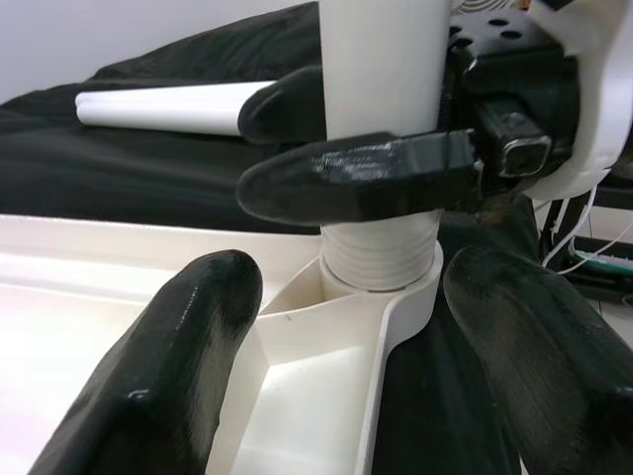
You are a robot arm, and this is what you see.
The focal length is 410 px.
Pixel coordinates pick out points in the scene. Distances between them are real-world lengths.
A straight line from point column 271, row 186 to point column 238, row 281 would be 4.2 cm long.
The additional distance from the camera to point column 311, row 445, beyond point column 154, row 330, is 9.1 cm.
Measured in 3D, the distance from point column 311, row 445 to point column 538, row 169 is 12.7 cm.
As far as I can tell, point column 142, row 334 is 6.2 cm from the camera.
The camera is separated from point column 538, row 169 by 11.0 cm.
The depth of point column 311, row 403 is 16.7 cm.
